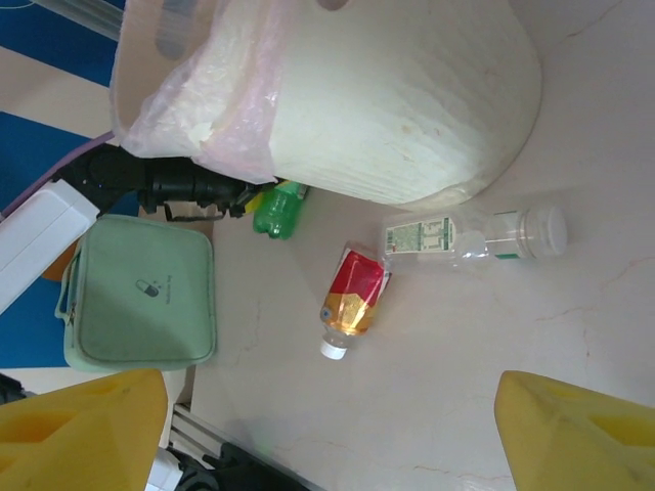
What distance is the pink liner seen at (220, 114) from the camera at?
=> Roughly 20.7 centimeters.
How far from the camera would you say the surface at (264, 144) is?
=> Roughly 23.4 centimeters.
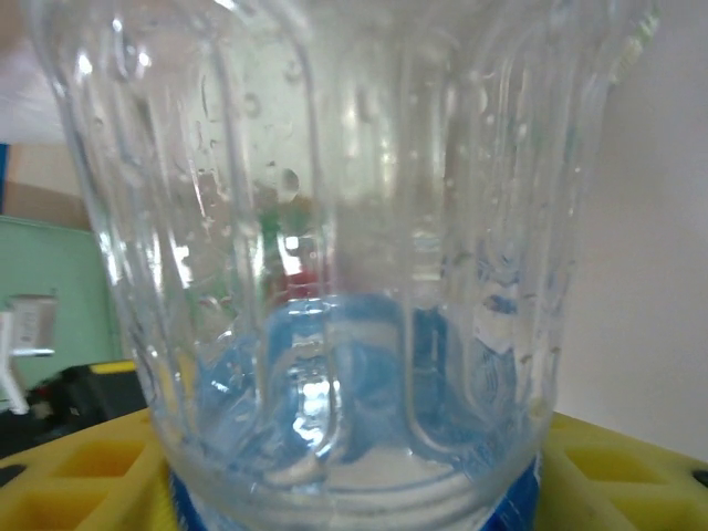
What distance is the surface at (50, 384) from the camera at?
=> Roughly 30.3 centimeters.
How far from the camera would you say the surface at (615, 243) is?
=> Roughly 30.6 centimeters.
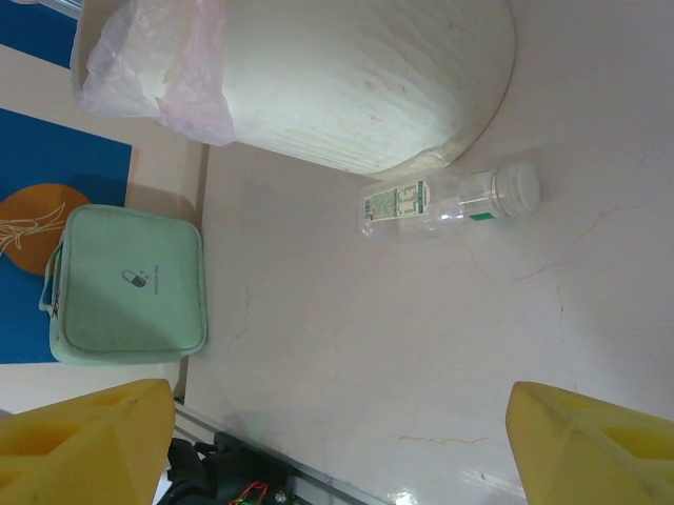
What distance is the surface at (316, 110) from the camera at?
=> Roughly 28.2 centimeters.
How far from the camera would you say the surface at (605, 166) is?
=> Roughly 30.5 centimeters.
